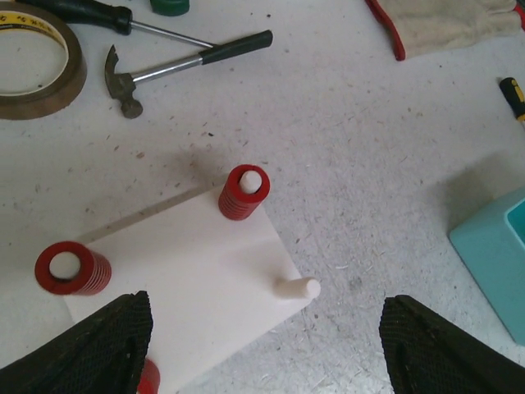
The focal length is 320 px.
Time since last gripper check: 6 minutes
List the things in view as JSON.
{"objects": ["roll of tape", "hammer", "screwdriver", "white board with pegs", "red ridged rings", "teal container", "beige fabric item with red trim", "green round object", "black and yellow object", "black gripper fingers"]}
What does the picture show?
A black gripper is over a white board with pegs, some holding red ridged rings, on a speckled surface with tools and a teal container around it.
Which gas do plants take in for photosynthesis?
Plants take in carbon dioxide for photosynthesis.
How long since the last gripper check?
The last gripper check was 6 minutes ago.
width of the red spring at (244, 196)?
Something like 0.028 m.
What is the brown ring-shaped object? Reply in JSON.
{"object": "roll of tape"}
